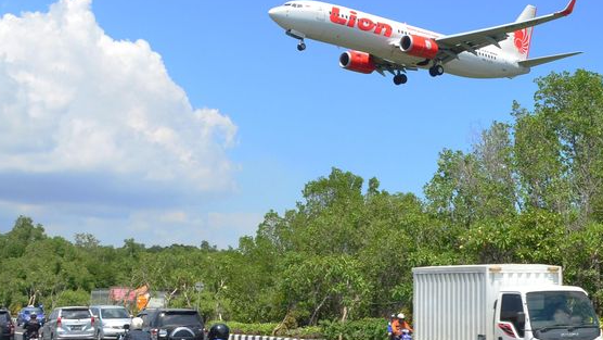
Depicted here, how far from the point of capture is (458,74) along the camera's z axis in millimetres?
42900

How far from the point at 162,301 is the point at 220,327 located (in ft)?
173

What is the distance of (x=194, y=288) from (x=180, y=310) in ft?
120

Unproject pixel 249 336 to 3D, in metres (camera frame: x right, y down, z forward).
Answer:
(-2.23, 7.17, 39.29)

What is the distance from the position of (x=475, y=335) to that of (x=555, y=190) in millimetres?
17997

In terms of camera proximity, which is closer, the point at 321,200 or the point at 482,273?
the point at 482,273

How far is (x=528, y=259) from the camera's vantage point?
28844 mm

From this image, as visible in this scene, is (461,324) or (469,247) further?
(469,247)

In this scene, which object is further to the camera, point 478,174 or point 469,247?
point 478,174

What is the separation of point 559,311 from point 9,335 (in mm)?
16654

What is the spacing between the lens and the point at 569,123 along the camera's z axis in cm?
4266

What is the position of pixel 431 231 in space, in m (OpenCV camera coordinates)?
(4.93, 2.35, 34.74)

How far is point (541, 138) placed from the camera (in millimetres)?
39843

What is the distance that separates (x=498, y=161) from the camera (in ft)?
120

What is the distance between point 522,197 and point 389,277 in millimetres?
6838

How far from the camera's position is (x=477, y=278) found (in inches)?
599

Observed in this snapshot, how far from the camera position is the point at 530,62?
145ft

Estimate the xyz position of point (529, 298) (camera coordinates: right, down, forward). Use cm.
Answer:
(354, 199, 1420)

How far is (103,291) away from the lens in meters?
72.2

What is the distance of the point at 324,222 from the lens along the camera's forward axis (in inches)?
1744

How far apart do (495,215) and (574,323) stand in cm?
2006

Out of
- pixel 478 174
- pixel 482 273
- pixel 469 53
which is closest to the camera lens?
pixel 482 273

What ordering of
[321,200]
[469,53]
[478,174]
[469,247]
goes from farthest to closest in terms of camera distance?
[321,200] → [469,53] → [478,174] → [469,247]
